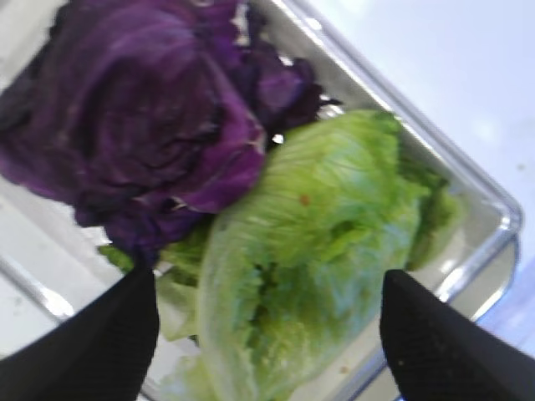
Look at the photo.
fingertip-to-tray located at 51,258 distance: 124 millimeters
